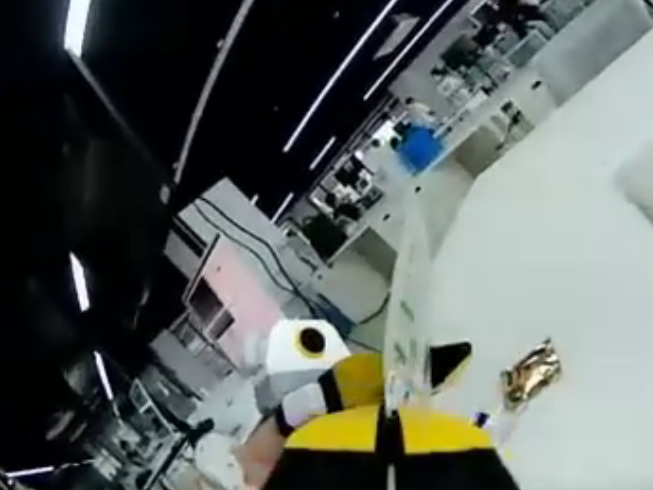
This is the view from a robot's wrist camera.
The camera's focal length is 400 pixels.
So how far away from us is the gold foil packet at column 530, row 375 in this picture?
Close to 32.0 centimeters.
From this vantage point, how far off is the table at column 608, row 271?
It's about 31.8 centimeters away.
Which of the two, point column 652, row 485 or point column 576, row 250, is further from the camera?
point column 576, row 250
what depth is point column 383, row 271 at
Roughly 392.1 centimeters.
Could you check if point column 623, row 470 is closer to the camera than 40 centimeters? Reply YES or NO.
YES
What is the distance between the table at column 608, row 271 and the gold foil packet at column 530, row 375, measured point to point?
~13.1 centimeters
